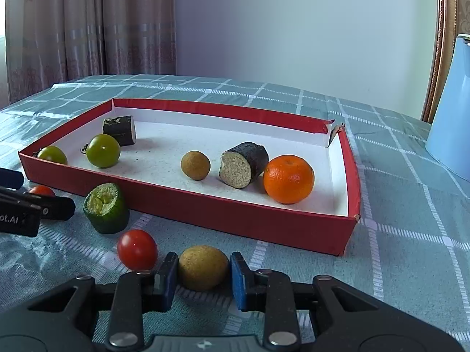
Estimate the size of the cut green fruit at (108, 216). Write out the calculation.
True span: about 3.7 cm
Edge pixels: (95, 187), (116, 233)
Apparent span = sqrt((116 - 95)^2 + (233 - 187)^2) = 51 px
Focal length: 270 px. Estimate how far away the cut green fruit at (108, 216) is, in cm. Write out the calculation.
Depth = focal length * true span / apparent span = 270 * 3.7 / 51 = 19.6 cm
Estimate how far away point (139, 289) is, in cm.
8.3
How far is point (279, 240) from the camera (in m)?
0.18
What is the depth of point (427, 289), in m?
0.14
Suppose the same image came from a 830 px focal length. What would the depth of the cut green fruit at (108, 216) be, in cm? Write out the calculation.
Depth = focal length * true span / apparent span = 830 * 3.7 / 51 = 60.2 cm
